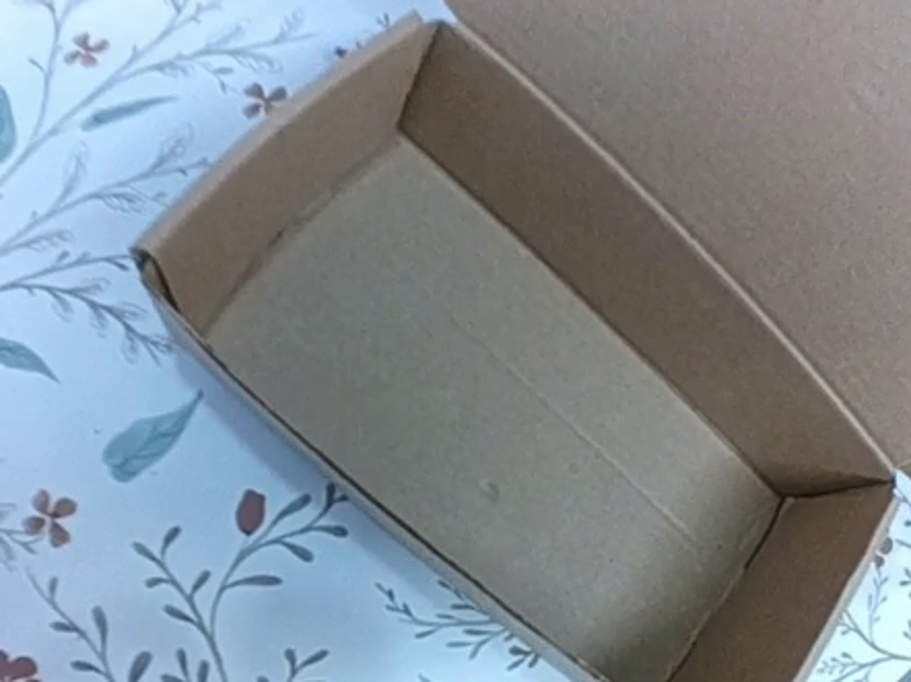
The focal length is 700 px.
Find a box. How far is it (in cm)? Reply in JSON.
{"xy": [450, 297], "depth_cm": 19.8}
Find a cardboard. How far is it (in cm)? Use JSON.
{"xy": [835, 93], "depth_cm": 12.7}
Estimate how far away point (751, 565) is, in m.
0.210
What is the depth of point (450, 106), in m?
0.180
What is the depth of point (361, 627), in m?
0.176
